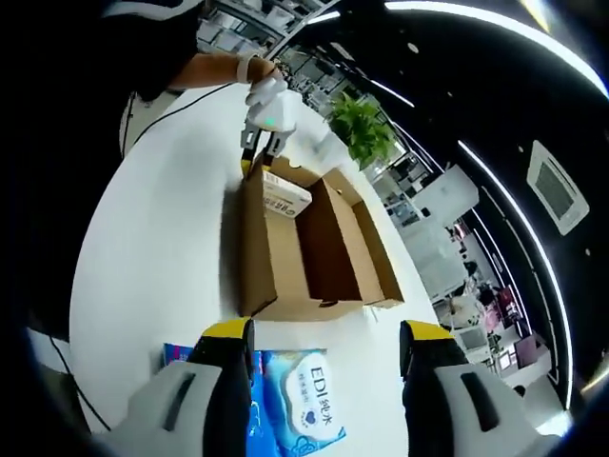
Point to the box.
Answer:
[271, 257]

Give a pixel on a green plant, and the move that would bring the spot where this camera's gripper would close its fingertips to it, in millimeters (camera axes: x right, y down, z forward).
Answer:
(362,129), offset (165, -477, 592)

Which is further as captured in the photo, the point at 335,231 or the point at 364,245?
the point at 364,245

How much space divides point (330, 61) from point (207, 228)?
6277mm

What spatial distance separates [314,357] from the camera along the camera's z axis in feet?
0.65

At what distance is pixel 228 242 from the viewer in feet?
0.94

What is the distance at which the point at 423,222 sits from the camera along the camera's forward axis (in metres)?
1.11

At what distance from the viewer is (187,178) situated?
0.936 feet

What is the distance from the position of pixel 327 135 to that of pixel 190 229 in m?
0.73

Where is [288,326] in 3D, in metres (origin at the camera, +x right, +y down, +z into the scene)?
(-0.044, 0.139, 0.278)

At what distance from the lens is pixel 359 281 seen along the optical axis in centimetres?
34.2

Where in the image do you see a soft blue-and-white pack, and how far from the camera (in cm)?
(295, 400), 14.8 cm

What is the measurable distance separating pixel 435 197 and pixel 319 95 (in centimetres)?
409.3

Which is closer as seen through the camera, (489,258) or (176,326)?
(176,326)

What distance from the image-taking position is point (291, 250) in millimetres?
374

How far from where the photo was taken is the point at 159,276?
7.05 inches

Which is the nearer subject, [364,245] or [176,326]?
[176,326]

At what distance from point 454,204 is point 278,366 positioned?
5.60 m

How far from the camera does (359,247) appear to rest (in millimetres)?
428

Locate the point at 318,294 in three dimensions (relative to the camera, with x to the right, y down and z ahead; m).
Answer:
(0.000, 0.105, 0.336)
